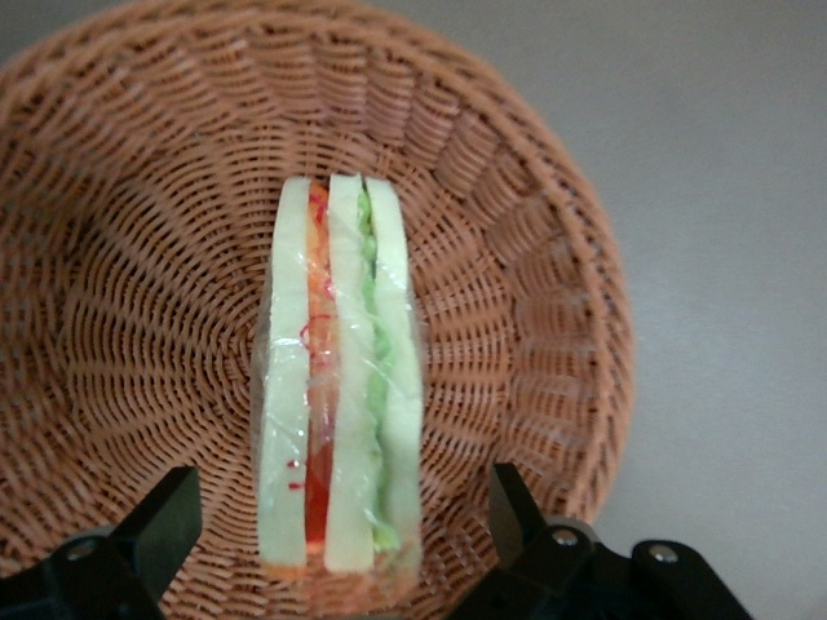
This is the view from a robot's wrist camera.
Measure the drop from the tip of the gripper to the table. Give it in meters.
0.096m

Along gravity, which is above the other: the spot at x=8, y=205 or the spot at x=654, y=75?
the spot at x=8, y=205

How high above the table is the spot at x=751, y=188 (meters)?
0.000m

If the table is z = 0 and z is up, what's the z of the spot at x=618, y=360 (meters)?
0.058m

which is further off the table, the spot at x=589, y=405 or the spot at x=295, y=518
the spot at x=295, y=518

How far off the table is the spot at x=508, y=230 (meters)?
0.032m

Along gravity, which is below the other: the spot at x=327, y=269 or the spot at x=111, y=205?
the spot at x=111, y=205

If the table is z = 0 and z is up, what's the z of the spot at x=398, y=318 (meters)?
0.078m

